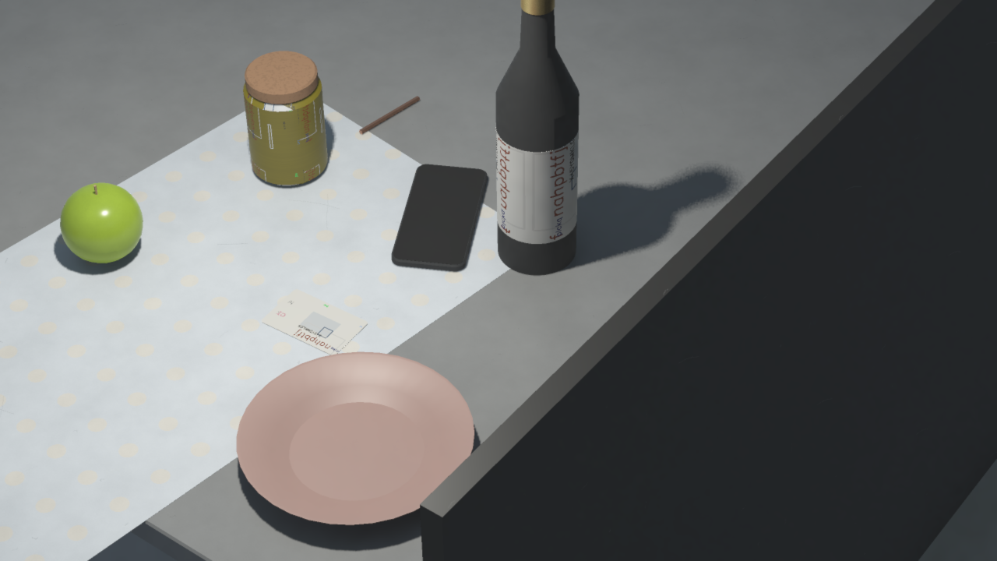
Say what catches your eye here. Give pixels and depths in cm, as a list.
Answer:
- jar (285, 118): 203.6 cm
- phone (439, 217): 204.9 cm

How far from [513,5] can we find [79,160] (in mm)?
519

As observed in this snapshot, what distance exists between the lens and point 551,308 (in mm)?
1963

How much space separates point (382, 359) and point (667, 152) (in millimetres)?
425

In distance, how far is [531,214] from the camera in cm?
194.7

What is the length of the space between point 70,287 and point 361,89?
1.327 ft

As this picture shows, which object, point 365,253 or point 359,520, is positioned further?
point 365,253

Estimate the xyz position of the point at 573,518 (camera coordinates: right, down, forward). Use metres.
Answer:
(0.059, 0.188, 1.653)

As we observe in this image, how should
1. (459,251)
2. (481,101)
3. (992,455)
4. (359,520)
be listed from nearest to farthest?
(359,520), (459,251), (481,101), (992,455)

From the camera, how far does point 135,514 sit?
5.833 ft

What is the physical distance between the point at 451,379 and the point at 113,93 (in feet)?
1.857

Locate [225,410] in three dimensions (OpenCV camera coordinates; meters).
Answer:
(-0.243, 0.116, 1.869)

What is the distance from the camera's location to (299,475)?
180.4 centimetres

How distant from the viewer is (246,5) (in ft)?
7.661

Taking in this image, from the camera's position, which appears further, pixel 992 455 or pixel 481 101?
pixel 992 455

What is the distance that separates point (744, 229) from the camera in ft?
5.586

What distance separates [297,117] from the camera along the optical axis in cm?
203.9

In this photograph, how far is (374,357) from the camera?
6.184ft
